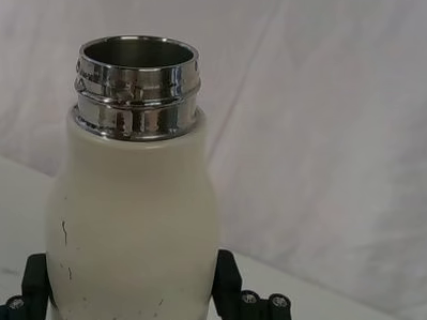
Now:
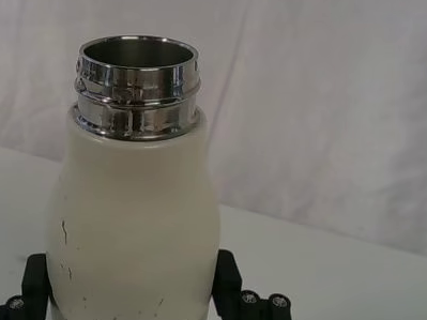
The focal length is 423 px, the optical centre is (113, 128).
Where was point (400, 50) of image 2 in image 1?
[395, 116]
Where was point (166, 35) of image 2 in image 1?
hidden
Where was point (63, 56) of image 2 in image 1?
[72, 76]
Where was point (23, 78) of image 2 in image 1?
[30, 92]
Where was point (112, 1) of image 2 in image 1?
[126, 31]
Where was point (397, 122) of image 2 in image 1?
[385, 184]
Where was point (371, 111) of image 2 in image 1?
[361, 170]
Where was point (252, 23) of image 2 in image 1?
[256, 70]
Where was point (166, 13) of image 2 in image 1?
hidden
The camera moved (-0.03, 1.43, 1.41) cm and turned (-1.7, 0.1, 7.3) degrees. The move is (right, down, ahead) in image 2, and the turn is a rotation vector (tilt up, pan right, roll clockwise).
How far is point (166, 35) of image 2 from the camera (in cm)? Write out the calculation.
In image 1: hidden, so can't triangulate
Estimated depth ≈ 47.5 cm
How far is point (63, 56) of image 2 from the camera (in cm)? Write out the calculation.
In image 1: (72, 76)
Lens distortion: small
Corrected for the turn = (72, 76) rotated by (1.7, -0.1, -7.3) degrees = (64, 69)
Disparity in y = 69 − 56 = 13 px
Pixels from centre = 69 − 128 = -59 px
Depth = (focal length × move down − pixels from centre × move ahead) / disparity = (423 × 1.43 − (-59) × 1.41) / 13 = (604.89 − (-83.19)) / 13 = 688.08 / 13 = 52.9 cm
